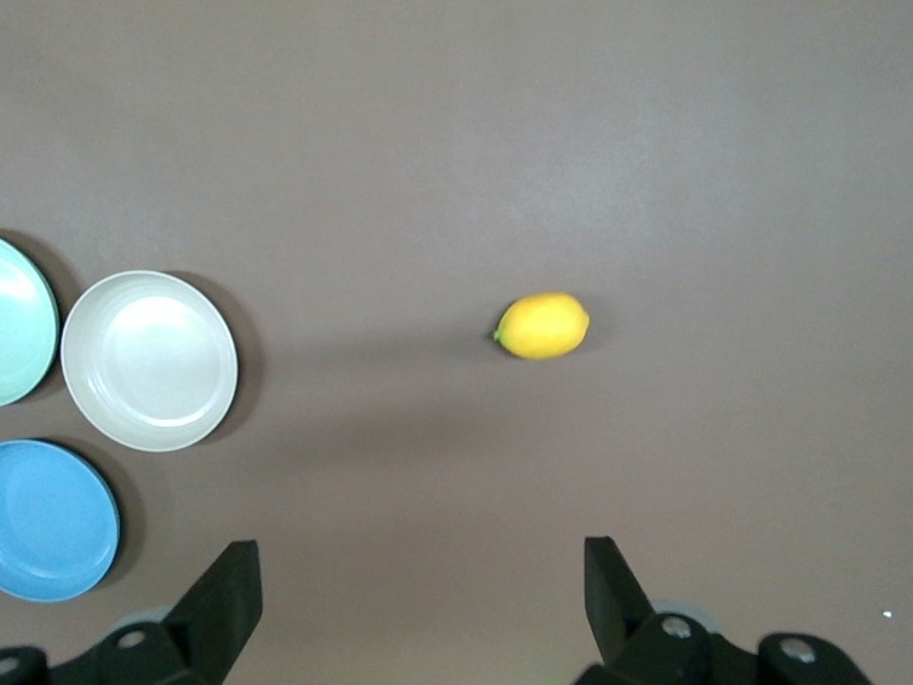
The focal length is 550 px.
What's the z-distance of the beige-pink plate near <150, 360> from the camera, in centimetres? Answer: I'd say 60.6 cm.
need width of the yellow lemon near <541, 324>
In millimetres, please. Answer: I'd say 60 mm.
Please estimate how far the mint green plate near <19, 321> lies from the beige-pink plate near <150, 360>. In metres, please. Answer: roughly 0.158 m
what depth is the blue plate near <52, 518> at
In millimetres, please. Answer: Maybe 645 mm.
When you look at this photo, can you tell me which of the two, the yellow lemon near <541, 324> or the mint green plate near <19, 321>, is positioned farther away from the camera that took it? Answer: The mint green plate is farther.
